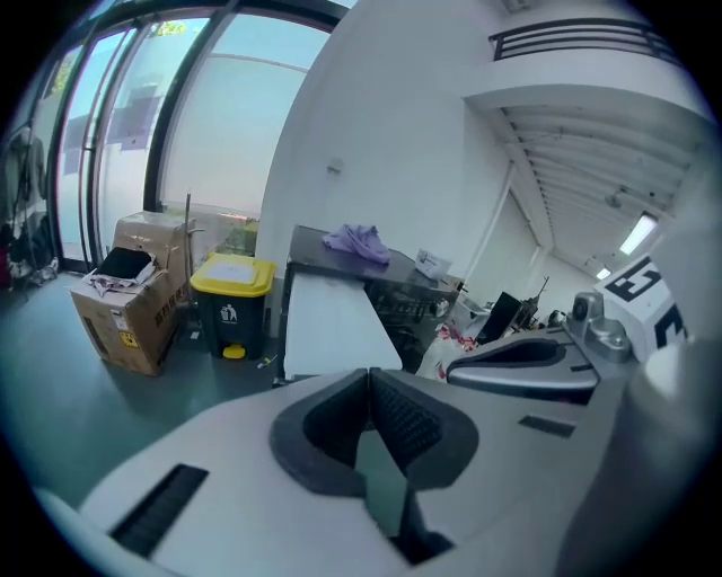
[request] What's the range from the camera to the point at (x=311, y=330)?
[reply] 0.245 m.
[request] What distance separates the point at (x=226, y=333) from the camera?
[reply] 0.741 m.
[request] Given the point at (x=514, y=212) and the point at (x=208, y=278), return the one closer to the camera.
[reply] The point at (x=208, y=278).
[request] From where this photo was taken, how far away is the point at (x=511, y=204)?
[reply] 2.181 m.
[request] I want to know how far the point at (x=477, y=206) is from the camera.
[reply] 1.639 m.
